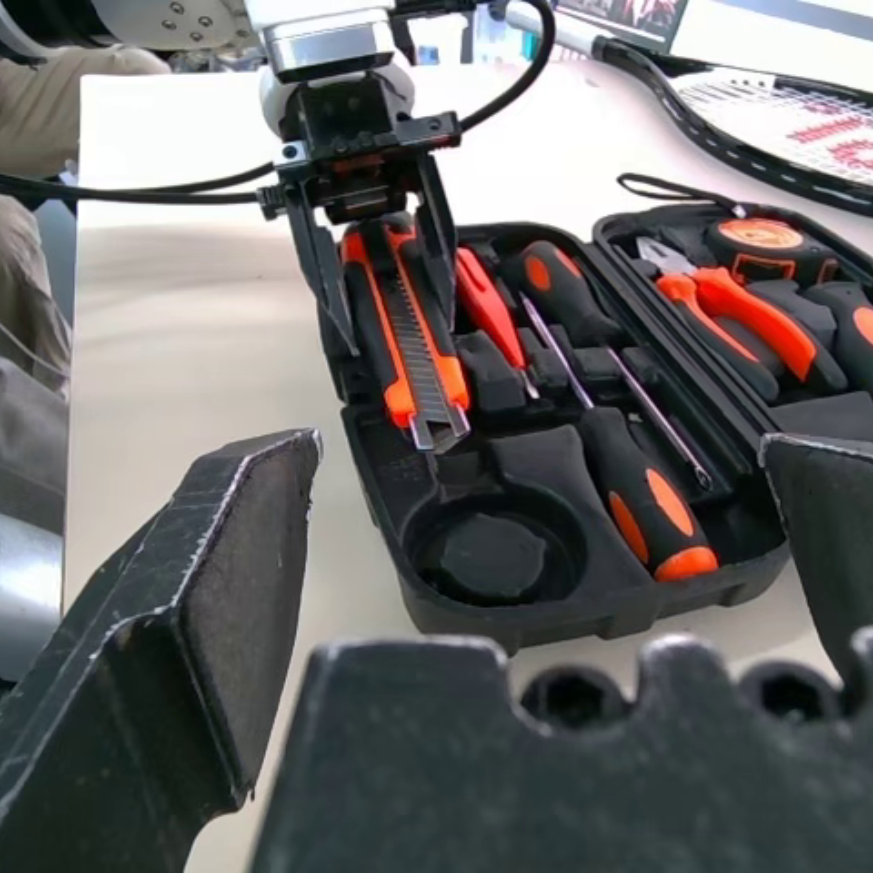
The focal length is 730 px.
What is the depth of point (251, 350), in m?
0.33
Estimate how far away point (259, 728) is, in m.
0.07
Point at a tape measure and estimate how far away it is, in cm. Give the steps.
Location: (761, 250)
Opposite edges: (709, 248), (833, 255)
Span in the image = √((833 − 709)² + (255 − 248)²) = 124 px
Actual span ≈ 6.5 cm
Distance from the camera = focal length × actual span / span in the image = 730 × 6.5 / 124 = 38.3 cm
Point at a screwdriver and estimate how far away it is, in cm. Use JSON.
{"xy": [659, 528], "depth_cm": 23.4}
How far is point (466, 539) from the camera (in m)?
0.23
